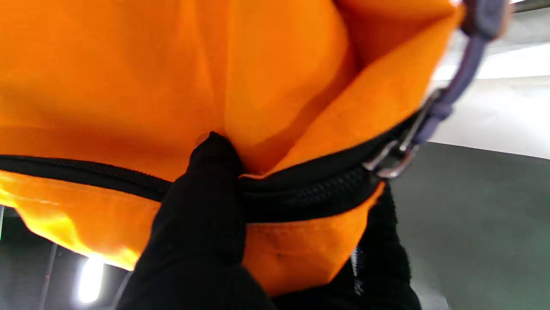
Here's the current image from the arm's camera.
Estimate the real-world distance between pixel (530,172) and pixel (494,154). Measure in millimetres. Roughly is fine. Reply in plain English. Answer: From pixel (530,172) to pixel (494,154) it is 58 mm.
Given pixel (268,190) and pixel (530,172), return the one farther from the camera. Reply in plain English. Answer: Between pixel (268,190) and pixel (530,172), the object deeper in the scene is pixel (530,172).
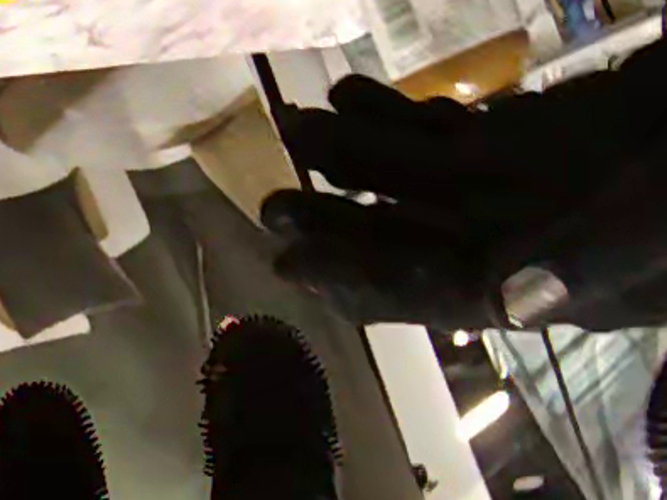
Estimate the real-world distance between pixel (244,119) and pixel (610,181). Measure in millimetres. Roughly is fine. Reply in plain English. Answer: From pixel (244,119) to pixel (610,181) it is 1121 mm.
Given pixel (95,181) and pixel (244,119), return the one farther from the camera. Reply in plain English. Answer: Between pixel (95,181) and pixel (244,119), the object deeper in the scene is pixel (244,119).
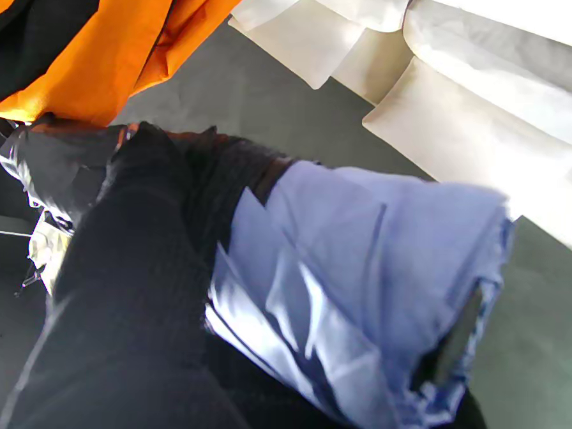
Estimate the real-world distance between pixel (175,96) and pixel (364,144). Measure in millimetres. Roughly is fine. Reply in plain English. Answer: From pixel (175,96) to pixel (364,144) it is 522 mm.
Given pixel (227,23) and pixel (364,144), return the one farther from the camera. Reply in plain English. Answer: Between pixel (227,23) and pixel (364,144), the object deeper in the scene is pixel (227,23).
